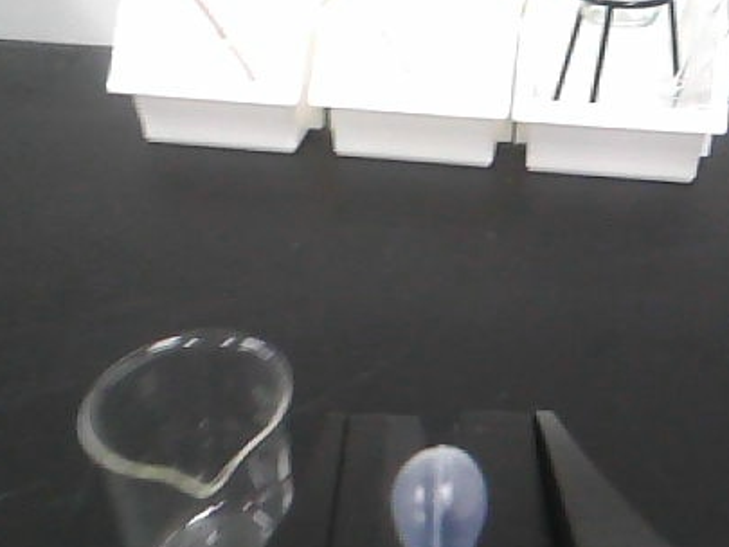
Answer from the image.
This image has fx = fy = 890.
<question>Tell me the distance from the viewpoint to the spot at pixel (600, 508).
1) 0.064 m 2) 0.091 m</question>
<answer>2)</answer>
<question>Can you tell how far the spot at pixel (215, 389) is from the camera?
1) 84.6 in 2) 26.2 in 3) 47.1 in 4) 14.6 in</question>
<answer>4)</answer>
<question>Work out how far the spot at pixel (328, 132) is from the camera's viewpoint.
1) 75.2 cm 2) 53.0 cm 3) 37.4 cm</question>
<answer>1)</answer>
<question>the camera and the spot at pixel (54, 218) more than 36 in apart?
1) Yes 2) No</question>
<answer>2)</answer>
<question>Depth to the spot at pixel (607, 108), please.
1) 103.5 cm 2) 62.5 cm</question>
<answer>2)</answer>
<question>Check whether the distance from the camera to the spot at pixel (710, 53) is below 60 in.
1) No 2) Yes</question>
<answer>2)</answer>
